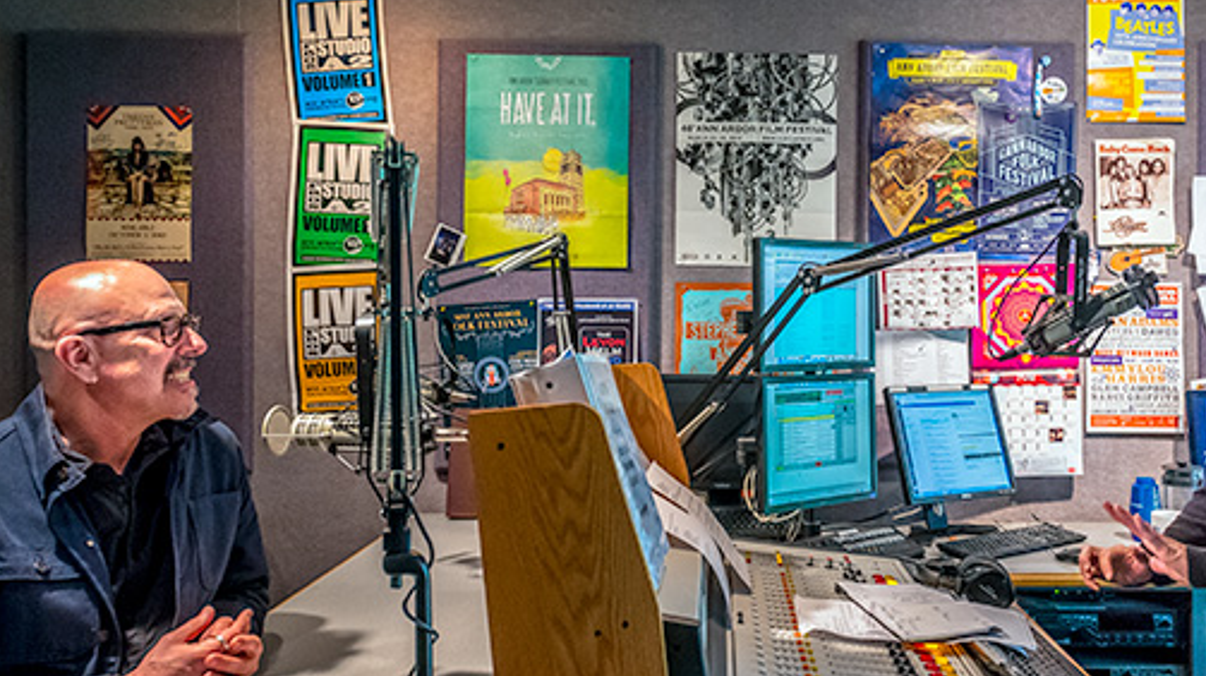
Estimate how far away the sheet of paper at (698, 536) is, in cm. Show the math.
Opposite edges: (646, 472), (751, 592)
Physical span ~ 21.9 cm
Span in the image = sqrt((751 - 646)**2 + (592 - 472)**2) = 159 px
Focal length ~ 980 px
Depth = focal length * physical span / span in the image = 980 * 21.9 / 159 = 135.0 cm
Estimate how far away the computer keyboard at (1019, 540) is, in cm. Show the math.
Opposite edges: (945, 554), (1069, 529)
Physical span ~ 32.9 cm
Span in the image = sqrt((1069 - 945)**2 + (554 - 529)**2) = 126 px
Depth = focal length * physical span / span in the image = 980 * 32.9 / 126 = 255.9 cm
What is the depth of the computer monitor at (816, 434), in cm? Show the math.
Opposite edges: (816, 375), (816, 508)
Physical span ~ 33.3 cm
Span in the image = 508 - 375 = 133 px
Depth = focal length * physical span / span in the image = 980 * 33.3 / 133 = 245.4 cm
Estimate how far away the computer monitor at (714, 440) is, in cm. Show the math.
Opposite edges: (711, 377), (712, 504)
Physical span ~ 33.2 cm
Span in the image = sqrt((712 - 711)**2 + (504 - 377)**2) = 127 px
Depth = focal length * physical span / span in the image = 980 * 33.2 / 127 = 256.2 cm
